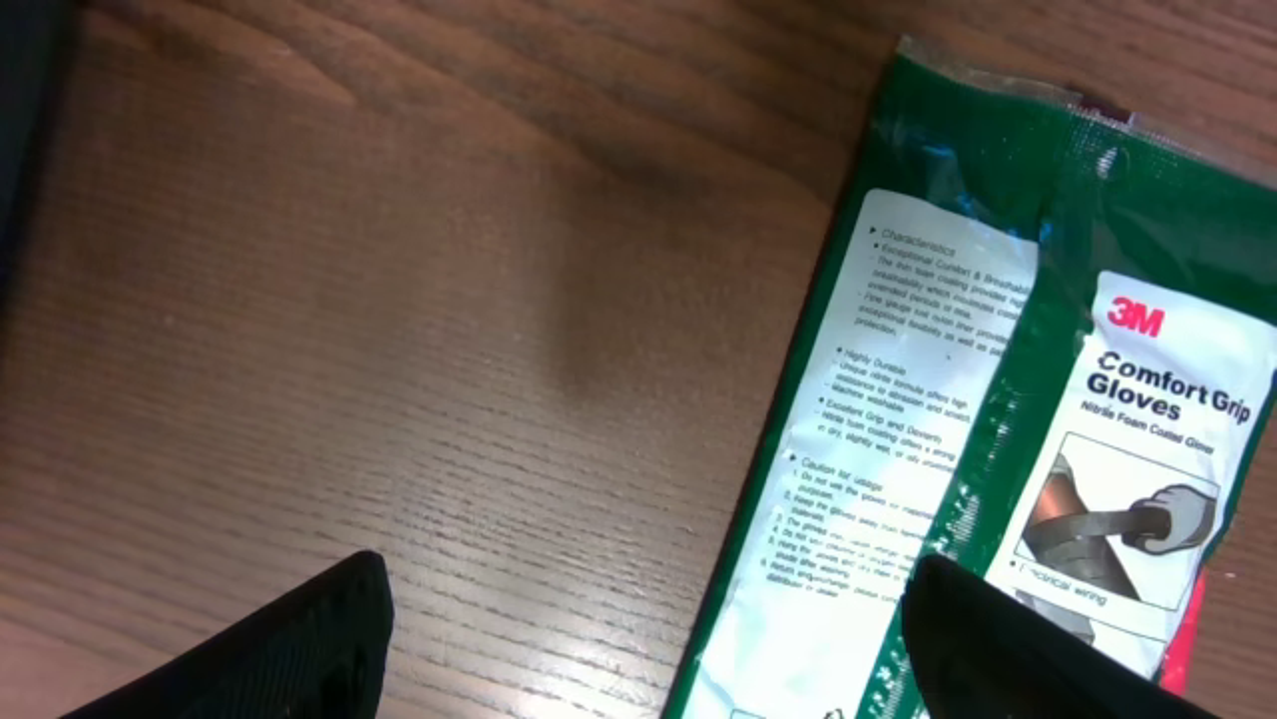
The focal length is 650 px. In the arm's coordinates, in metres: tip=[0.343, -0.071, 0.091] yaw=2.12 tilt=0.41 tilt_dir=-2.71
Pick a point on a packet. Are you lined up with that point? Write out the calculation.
Packet: at (1022, 406)
Going straight down, the gripper lands at: (623, 453)
Error right in the image: about 0.111 m
Error up in the image: about 0.017 m
Image right, in the arm's axes = (cos(yaw), sin(yaw)) = (cos(2.12), sin(2.12)) = (-0.522, 0.853)
Image up, in the arm's axes = (-sin(yaw), cos(yaw)) = (-0.853, -0.522)
Move = error right * image right + error up * image up = 0.111 * (-0.522, 0.853) + 0.017 * (-0.853, -0.522) = (-0.072, 0.086) m
Goal = tip + move = (0.343, -0.071) + (-0.072, 0.086) = (0.271, 0.015) m
Distance to move = sqrt((-0.072)^2 + 0.086^2) = 0.112 m
Lined up (within 0.02 m)? 0.112 >= 0.02, so no
